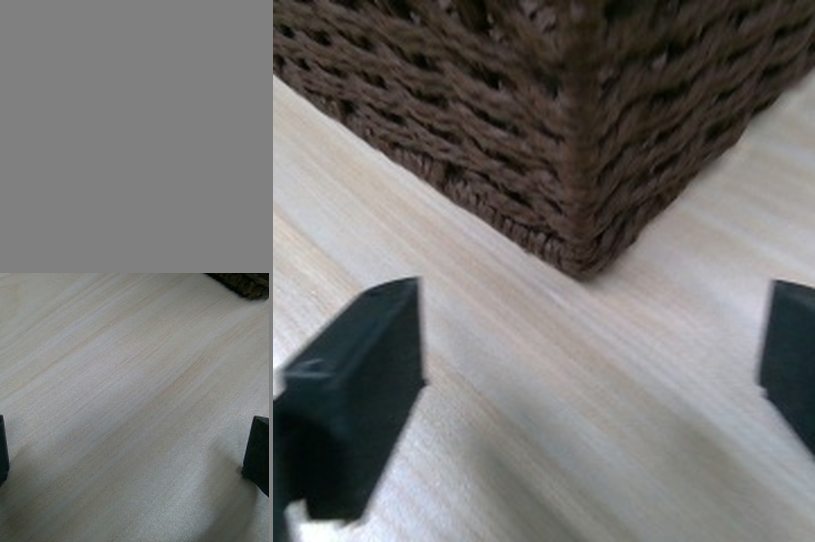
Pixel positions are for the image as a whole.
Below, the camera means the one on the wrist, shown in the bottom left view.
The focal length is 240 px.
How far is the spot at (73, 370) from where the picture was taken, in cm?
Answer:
About 11.6 cm.
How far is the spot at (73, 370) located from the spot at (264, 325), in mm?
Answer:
About 109 mm.
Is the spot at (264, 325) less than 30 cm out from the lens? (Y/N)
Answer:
Y.
